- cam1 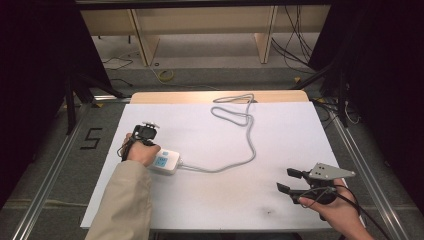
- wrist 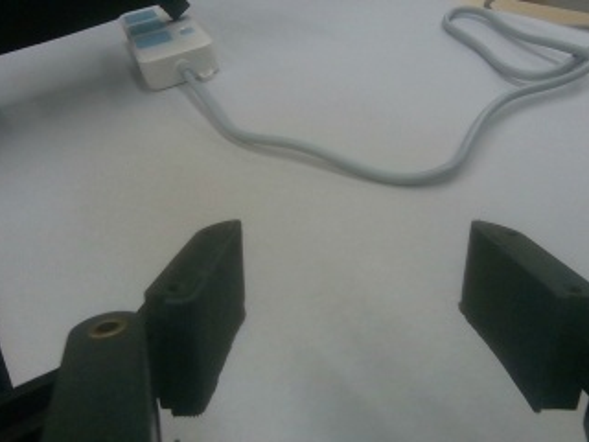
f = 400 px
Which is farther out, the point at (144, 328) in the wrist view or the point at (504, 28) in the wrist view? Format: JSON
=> {"answer": "point at (504, 28) in the wrist view"}
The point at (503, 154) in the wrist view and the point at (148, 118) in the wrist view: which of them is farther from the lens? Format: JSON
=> {"answer": "point at (148, 118) in the wrist view"}
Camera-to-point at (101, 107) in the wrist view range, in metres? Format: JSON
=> {"answer_m": 0.362}
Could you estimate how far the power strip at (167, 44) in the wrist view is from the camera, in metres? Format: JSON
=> {"answer_m": 0.368}
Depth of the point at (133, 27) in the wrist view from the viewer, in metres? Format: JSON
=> {"answer_m": 0.407}
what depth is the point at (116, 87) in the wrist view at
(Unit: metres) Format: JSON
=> {"answer_m": 0.384}
